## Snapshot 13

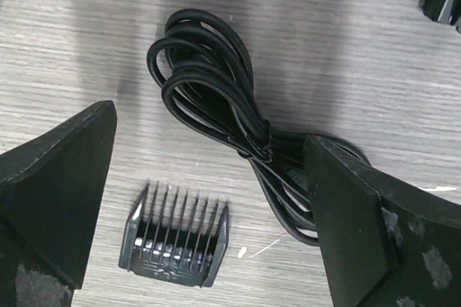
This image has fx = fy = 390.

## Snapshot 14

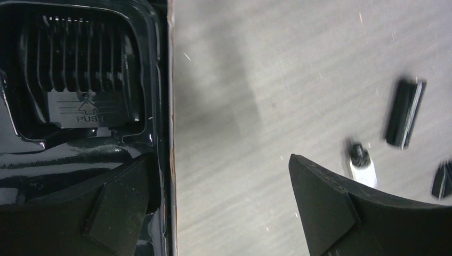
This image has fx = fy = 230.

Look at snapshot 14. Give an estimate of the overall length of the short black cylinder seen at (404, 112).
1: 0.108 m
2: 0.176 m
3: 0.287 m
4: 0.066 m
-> 4
